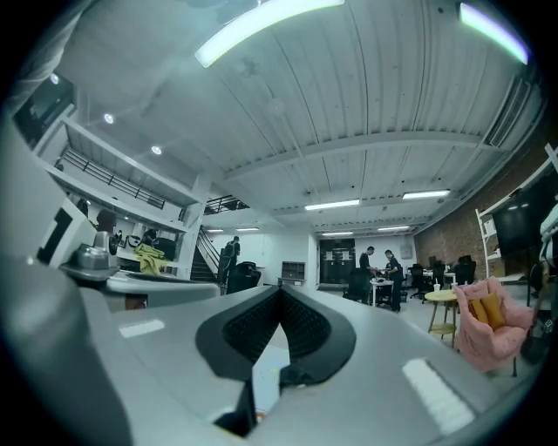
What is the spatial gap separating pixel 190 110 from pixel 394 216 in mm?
5998

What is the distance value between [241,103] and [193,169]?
1947mm

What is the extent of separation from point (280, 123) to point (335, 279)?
5.433 metres

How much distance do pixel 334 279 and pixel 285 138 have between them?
17.061ft

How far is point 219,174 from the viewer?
255.7 centimetres

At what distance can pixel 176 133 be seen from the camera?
1.615 meters

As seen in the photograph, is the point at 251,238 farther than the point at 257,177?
Yes

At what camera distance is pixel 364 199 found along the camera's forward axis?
10.340 feet

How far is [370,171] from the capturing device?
2.152 metres

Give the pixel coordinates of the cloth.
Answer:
[267,383]

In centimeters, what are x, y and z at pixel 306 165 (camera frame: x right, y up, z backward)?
(45.2, 94.3, -213.4)

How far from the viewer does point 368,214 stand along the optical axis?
12.935ft

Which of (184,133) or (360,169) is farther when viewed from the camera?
(360,169)

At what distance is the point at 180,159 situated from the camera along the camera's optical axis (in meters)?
2.236

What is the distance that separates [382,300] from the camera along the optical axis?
2.721 metres

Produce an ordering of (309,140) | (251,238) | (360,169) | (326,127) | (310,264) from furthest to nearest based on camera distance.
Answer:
(251,238), (310,264), (360,169), (309,140), (326,127)

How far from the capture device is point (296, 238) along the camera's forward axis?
4952 millimetres

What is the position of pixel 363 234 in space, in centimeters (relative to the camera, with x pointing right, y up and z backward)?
(347.5, -61.6, -496.7)
